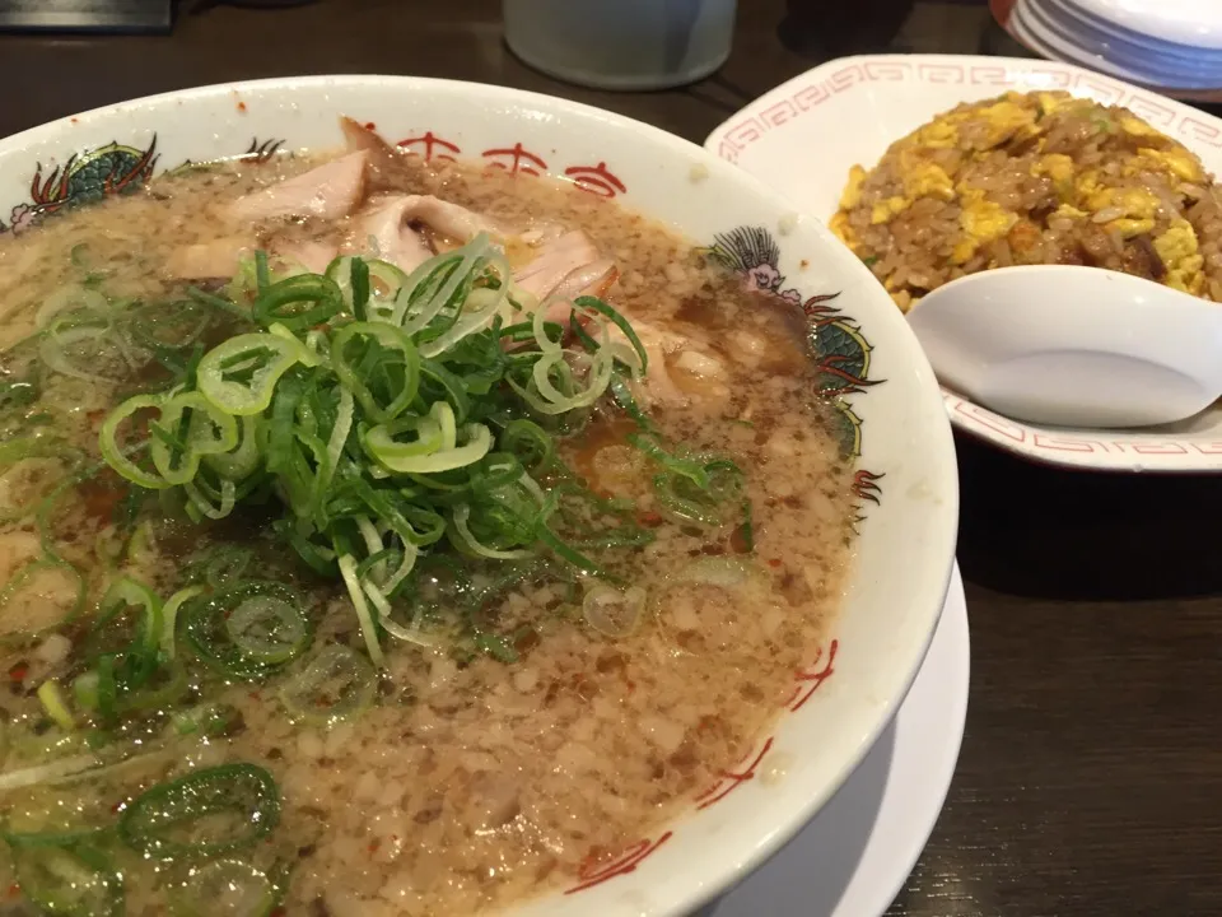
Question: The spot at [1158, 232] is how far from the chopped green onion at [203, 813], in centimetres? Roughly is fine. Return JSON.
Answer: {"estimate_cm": 29}

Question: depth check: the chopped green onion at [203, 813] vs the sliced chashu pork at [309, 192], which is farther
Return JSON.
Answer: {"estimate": "sliced chashu pork"}

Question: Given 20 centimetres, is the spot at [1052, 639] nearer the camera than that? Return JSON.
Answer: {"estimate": false}

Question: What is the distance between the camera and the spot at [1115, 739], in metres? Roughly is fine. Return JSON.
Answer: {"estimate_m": 0.28}

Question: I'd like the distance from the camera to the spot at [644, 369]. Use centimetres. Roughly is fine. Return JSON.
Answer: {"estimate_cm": 27}

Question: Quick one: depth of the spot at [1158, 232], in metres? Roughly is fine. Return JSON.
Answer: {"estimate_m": 0.36}

